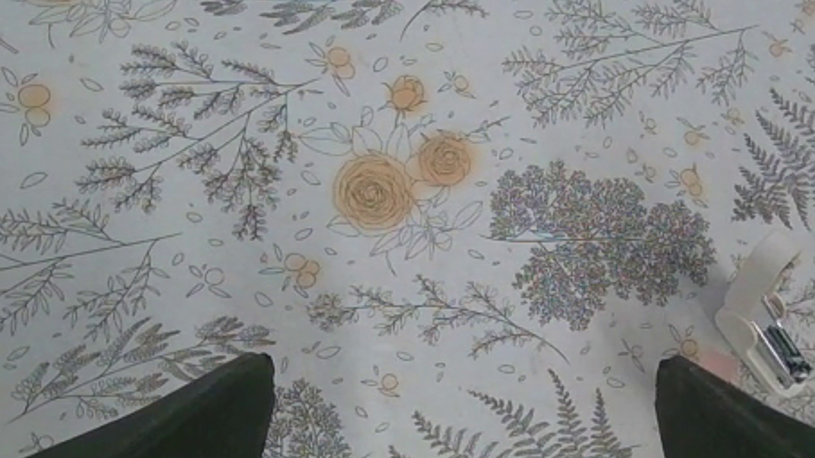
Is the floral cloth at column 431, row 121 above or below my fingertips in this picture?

above

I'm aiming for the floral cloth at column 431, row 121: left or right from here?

left

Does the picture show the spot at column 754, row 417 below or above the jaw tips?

below

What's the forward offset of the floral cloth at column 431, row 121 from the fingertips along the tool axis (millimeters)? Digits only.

211

